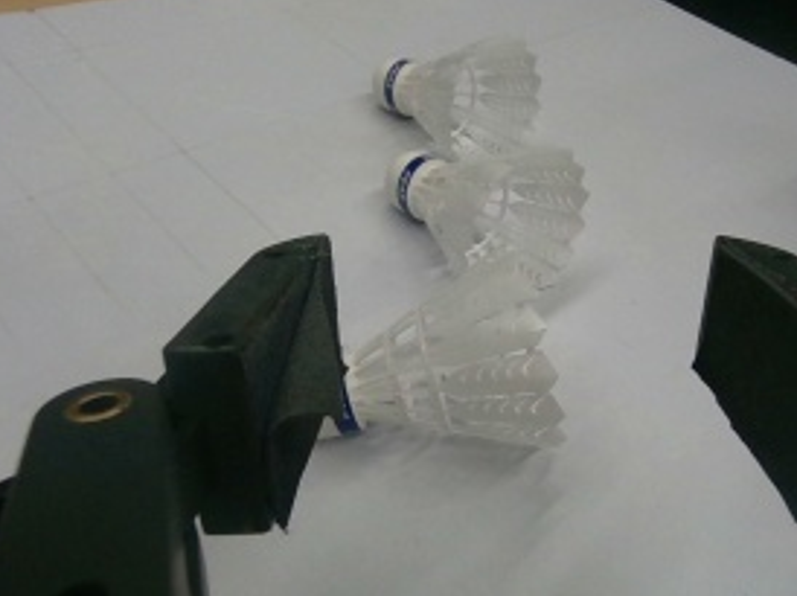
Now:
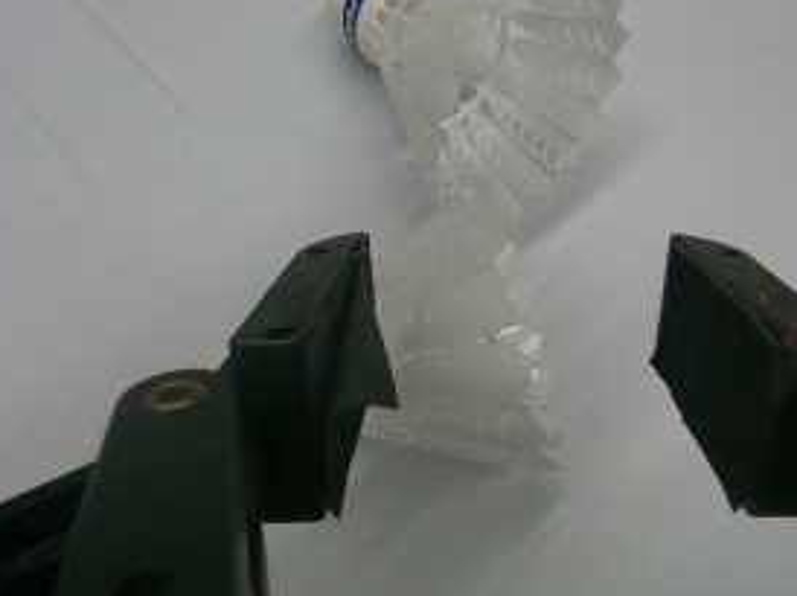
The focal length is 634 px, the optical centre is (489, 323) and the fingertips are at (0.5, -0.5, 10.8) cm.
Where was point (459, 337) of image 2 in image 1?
[483, 353]
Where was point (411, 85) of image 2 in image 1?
[444, 232]
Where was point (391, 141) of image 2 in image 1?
[425, 263]
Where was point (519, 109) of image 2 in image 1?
[515, 248]
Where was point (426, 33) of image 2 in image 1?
[451, 199]
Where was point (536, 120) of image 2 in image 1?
[527, 255]
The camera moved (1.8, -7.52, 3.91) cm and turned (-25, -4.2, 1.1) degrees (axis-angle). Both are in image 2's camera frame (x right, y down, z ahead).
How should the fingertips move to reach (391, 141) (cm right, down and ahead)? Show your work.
Match in image 1: (425, 263)
Lens distortion: small
Corrected for the turn = (425, 263) rotated by (25, 4.2, -1.1) degrees = (462, -47)
Shift in y = -47 - 141 = -188 px
Pixels from centre = -47 - 323 = -370 px
Depth = (focal length * move down - pixels from centre * move ahead) / shift = (634 * (-7.52) - (-370) * 3.91) / (-188) = (-4767.68 - (-1446.7)) / (-188) = -3320.98 / (-188) = 17.7 cm
Right of the camera = (x - centre x) * depth / focal length = (391 - 489) * 17.7 / 634 = -2.7 cm
Down from the camera = (y - centre y) * depth / focal length = (141 - 323) * 17.7 / 634 = -5.1 cm
From the fingertips = (right, down, depth) - fingertips = (-2.7, -5.1, 17.7) - (0.5, -0.5, 10.8) = (-3.2, -4.6, 6.9) cm
Between the fingers? no
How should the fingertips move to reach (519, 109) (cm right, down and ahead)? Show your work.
Match in image 1: (515, 248)
Lens distortion: small
Corrected for the turn = (515, 248) rotated by (25, 4.2, -1.1) degrees = (566, -72)
Shift in y = -72 - 109 = -181 px
Pixels from centre = -72 - 323 = -395 px
Depth = (focal length * move down - pixels from centre * move ahead) / shift = (634 * (-7.52) - (-395) * 3.91) / (-181) = (-4767.68 - (-1544.45)) / (-181) = -3223.23 / (-181) = 17.8 cm
Right of the camera = (x - centre x) * depth / focal length = (519 - 489) * 17.8 / 634 = 0.8 cm
Down from the camera = (y - centre y) * depth / focal length = (109 - 323) * 17.8 / 634 = -6.0 cm
From the fingertips = (right, down, depth) - fingertips = (0.8, -6.0, 17.8) - (0.5, -0.5, 10.8) = (0.3, -5.5, 7.0) cm
Between the fingers? no
